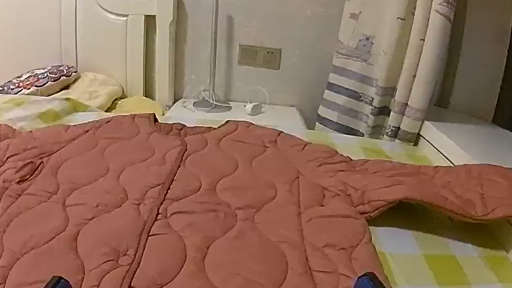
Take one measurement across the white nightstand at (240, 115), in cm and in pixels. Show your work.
Physical span ≈ 52.2 cm
Edge pixels: (169, 110), (303, 120)
Apparent span = √((303 - 169)² + (120 - 110)²) = 134 px
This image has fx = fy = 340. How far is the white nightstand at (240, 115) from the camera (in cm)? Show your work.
Depth = focal length · physical span / apparent span = 340 · 52.2 / 134 = 132.4 cm
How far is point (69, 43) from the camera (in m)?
1.299
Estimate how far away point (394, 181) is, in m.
0.422
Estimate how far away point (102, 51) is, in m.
1.311
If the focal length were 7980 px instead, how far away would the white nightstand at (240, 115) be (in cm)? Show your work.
Depth = focal length · physical span / apparent span = 7980 · 52.2 / 134 = 3108.6 cm
